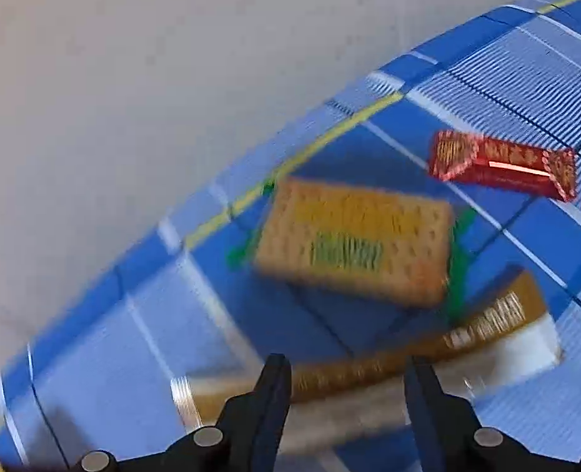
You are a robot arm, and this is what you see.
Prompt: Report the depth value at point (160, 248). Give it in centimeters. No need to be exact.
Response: roughly 22 cm

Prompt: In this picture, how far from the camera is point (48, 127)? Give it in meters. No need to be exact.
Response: roughly 0.18 m

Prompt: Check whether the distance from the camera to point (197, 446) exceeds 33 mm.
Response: yes

